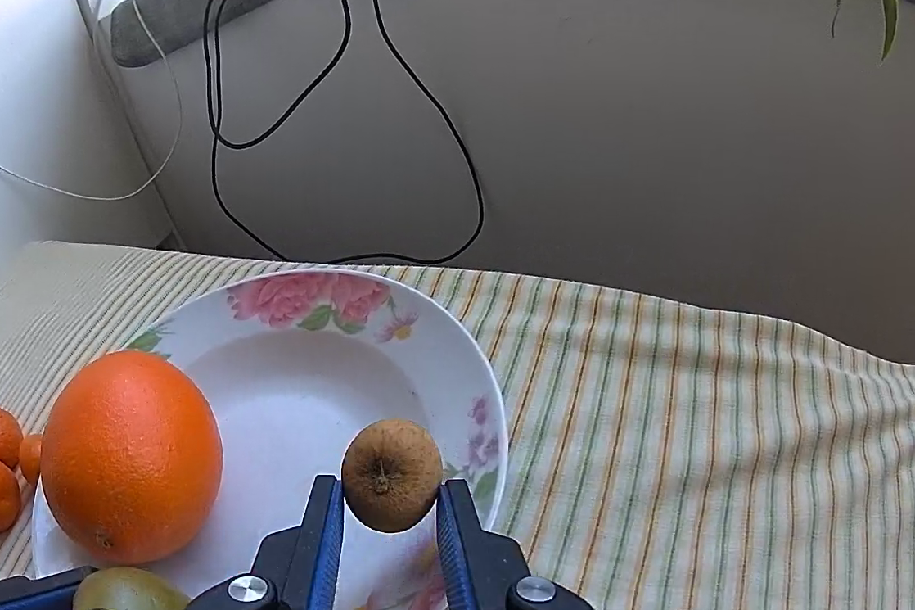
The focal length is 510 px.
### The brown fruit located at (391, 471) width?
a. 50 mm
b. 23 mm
b.

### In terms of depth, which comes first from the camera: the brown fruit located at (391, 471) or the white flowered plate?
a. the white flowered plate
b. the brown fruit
b.

